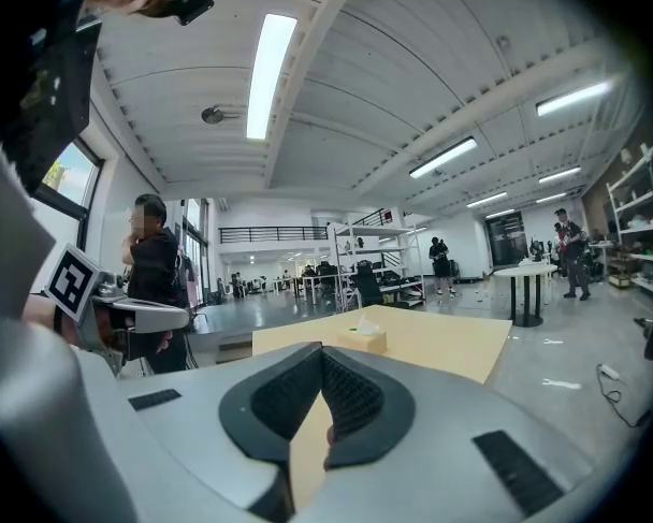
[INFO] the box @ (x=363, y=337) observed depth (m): 0.52
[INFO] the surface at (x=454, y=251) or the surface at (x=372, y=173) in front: surface at (x=372, y=173)
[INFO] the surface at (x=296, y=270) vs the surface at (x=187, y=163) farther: surface at (x=296, y=270)
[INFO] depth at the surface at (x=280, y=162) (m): 2.23
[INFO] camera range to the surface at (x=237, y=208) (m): 4.24
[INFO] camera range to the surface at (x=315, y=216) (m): 5.11
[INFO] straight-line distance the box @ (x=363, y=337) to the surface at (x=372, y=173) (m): 3.05
